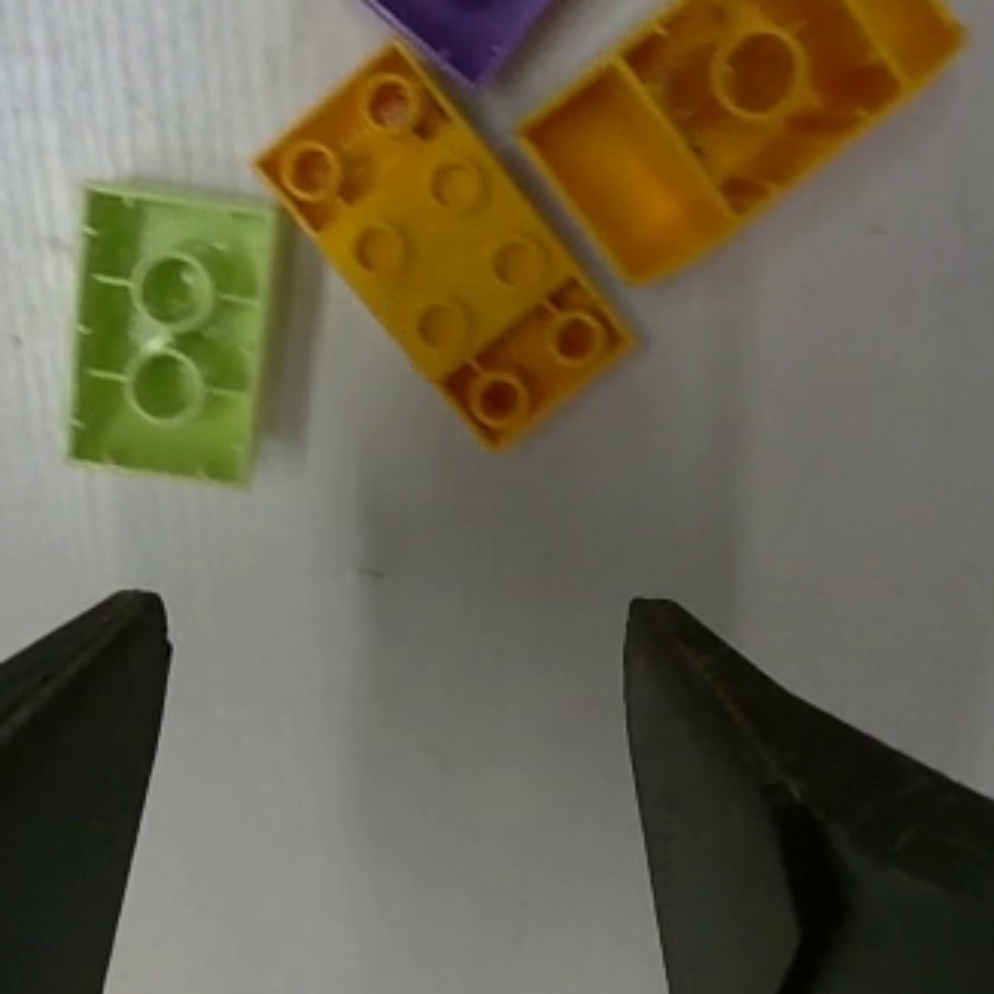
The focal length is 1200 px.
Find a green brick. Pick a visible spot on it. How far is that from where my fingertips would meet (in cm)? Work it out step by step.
Where the fingertips would meet: pixel (390, 626), depth ≈ 14.9 cm
Green brick: pixel (183, 269), depth ≈ 20.0 cm
Ahead = object depth − fingertip depth = 20.0 − 14.9 = 5.1 cm
Right of the fingertips ≈ -3.6 cm
Down from the fingertips ≈ -5.4 cm
Straight-line distance = √(ahead² + right² + down²) = √(5.1² + (-3.6)² + (-5.4)²) = 8.3 cm
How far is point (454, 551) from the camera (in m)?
0.230
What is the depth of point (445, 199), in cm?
19.4
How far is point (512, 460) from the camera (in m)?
0.225
